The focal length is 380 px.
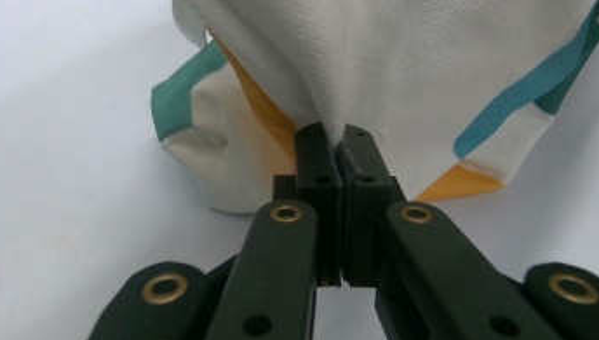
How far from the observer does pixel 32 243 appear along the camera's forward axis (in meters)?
0.177

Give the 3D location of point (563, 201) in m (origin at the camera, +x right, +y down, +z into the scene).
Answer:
(0.141, 0.017, 0.199)

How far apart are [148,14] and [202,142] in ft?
0.547

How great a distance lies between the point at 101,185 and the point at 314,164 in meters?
0.148

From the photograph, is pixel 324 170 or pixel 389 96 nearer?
pixel 324 170

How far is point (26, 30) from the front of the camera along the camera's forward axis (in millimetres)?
263

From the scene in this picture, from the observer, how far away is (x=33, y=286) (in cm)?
16.6

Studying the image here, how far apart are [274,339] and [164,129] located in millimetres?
138

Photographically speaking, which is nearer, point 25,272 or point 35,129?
point 25,272

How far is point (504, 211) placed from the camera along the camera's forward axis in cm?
19.4

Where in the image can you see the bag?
(424, 53)

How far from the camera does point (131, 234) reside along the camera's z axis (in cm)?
18.1

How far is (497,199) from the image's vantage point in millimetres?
197

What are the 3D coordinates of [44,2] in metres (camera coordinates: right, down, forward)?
(-0.190, -0.125, 0.281)

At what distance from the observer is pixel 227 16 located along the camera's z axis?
9.0 cm

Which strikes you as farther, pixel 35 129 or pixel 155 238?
pixel 35 129

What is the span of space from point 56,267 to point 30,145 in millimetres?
78

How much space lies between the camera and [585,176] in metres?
0.207
